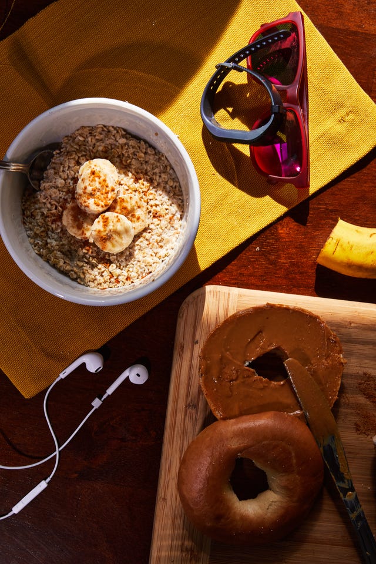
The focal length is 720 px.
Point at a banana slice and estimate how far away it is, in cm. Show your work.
Pixel: (96, 185)
Edges: (90, 212), (103, 158)
Apparent span = √((103 − 90)² + (212 − 158)²) = 56 px
Actual span ≈ 4.0 cm
Distance = focal length × actual span / apparent span = 720 × 4.0 / 56 = 51.4 cm
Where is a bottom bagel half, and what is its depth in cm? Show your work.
Pixel: (268, 456)
Edges: (184, 511), (316, 445)
Apparent span = √((316 − 184)² + (511 − 445)²) = 148 px
Actual span ≈ 10.9 cm
Distance = focal length × actual span / apparent span = 720 × 10.9 / 148 = 53.0 cm
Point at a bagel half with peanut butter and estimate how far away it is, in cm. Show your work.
Pixel: (254, 346)
Edges: (200, 379), (338, 340)
Apparent span = √((338 − 200)² + (379 − 340)²) = 143 px
Actual span ≈ 10.9 cm
Distance = focal length × actual span / apparent span = 720 × 10.9 / 143 = 54.9 cm
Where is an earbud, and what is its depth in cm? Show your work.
Pixel: (133, 376)
Edges: (106, 390), (147, 368)
Apparent span = √((147 − 106)² + (390 − 368)²) = 47 px
Actual span ≈ 3.7 cm
Distance = focal length × actual span / apparent span = 720 × 3.7 / 47 = 56.7 cm
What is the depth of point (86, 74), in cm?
56.7
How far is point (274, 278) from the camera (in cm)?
58.5
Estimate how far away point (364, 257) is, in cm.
56.6
